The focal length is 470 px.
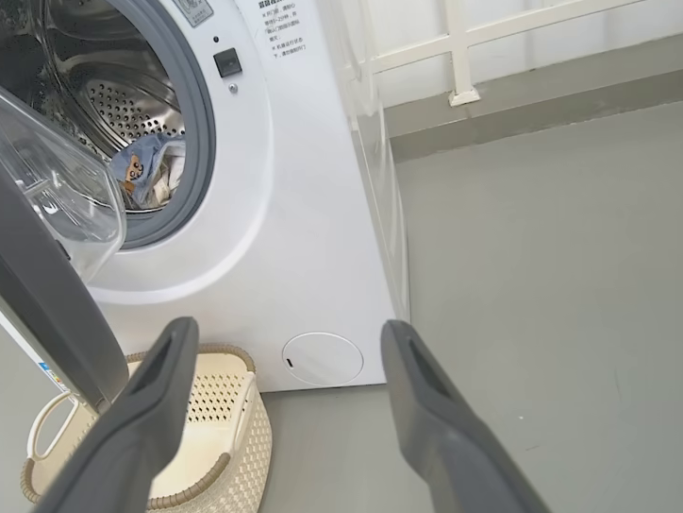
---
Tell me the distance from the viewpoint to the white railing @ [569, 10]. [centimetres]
107.6 centimeters
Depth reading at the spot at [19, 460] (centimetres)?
67.1 centimeters
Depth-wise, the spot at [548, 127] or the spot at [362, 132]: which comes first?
the spot at [362, 132]
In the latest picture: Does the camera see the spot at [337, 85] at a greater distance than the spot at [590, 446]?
no
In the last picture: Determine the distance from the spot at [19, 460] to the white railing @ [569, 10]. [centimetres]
139.5 centimeters
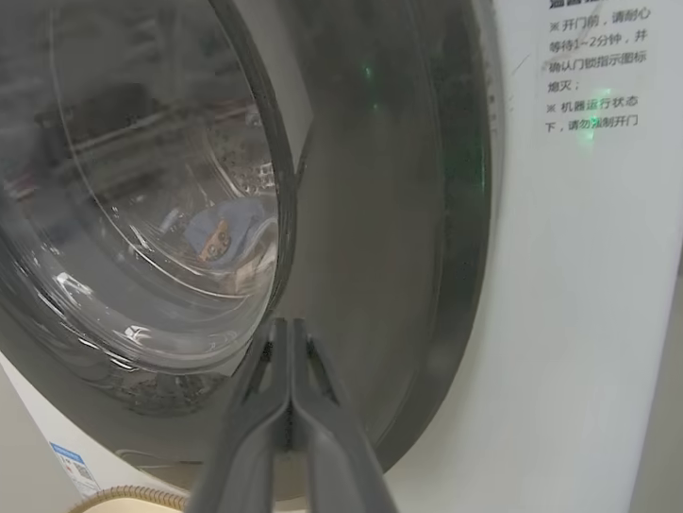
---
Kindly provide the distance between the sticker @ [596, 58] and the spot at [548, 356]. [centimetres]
11.7 centimeters
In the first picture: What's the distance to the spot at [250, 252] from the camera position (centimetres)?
50.4 centimeters
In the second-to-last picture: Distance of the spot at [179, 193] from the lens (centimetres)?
48.6 centimeters
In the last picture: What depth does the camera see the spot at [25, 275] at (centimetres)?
35.9 centimeters
